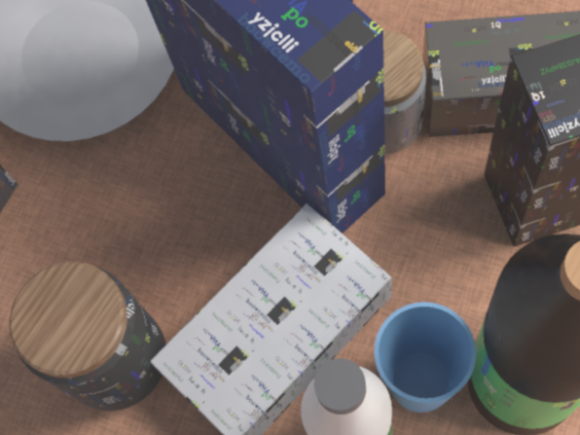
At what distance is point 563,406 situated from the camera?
2.234 ft

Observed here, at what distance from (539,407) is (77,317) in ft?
1.04

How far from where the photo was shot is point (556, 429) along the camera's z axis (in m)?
0.81

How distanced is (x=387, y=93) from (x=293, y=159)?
9.2 centimetres

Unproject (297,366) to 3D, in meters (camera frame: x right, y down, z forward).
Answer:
(0.006, 0.111, 0.785)

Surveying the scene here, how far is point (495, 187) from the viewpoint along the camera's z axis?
85.4 centimetres

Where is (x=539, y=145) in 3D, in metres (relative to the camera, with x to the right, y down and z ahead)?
(0.165, -0.048, 0.685)

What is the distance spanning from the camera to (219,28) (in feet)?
2.22

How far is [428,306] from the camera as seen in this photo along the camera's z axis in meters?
0.74

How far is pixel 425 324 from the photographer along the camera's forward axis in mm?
773

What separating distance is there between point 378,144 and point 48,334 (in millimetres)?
272

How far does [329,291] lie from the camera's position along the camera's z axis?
2.630ft

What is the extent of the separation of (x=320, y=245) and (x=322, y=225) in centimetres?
1.7

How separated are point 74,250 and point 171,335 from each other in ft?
0.38

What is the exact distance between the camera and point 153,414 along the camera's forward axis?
84.3 cm

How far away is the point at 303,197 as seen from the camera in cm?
85.1

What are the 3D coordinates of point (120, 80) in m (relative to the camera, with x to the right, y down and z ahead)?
(-0.152, -0.123, 0.941)
